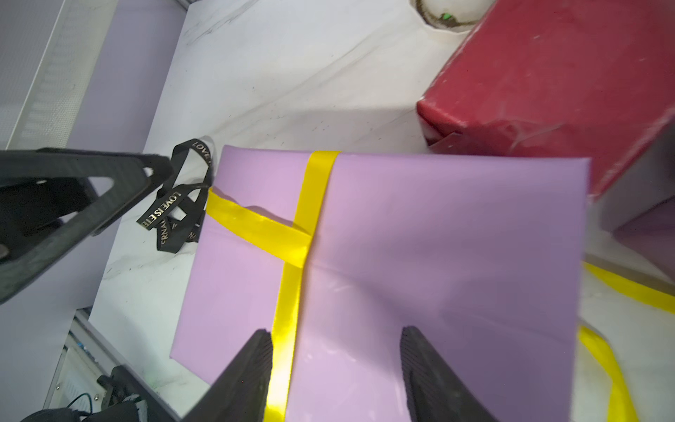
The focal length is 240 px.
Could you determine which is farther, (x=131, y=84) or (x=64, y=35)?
(x=131, y=84)

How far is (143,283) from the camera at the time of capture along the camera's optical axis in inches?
17.12

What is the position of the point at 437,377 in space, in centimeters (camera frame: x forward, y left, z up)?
(6.7, -3.0, -4.5)

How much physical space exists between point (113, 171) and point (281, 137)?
254 millimetres

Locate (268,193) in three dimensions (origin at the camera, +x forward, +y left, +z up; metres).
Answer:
(0.171, 0.047, 0.009)

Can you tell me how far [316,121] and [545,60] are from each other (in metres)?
0.245

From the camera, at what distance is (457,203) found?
11.8 cm

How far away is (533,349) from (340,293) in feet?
0.285

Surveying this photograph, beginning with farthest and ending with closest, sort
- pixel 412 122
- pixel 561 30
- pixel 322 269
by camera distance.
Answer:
pixel 412 122 > pixel 561 30 > pixel 322 269

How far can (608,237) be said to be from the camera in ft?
0.624

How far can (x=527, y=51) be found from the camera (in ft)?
0.559

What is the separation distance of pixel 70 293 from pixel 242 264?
0.615 metres

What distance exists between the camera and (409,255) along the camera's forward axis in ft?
0.400

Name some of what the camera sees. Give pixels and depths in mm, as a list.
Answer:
- black lettered ribbon (172, 204): 424 mm

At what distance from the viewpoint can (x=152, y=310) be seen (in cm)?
41.1

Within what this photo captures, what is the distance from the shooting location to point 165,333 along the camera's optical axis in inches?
15.17

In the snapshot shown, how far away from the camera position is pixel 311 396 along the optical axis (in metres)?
0.133

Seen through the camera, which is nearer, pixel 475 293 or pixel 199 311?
pixel 475 293
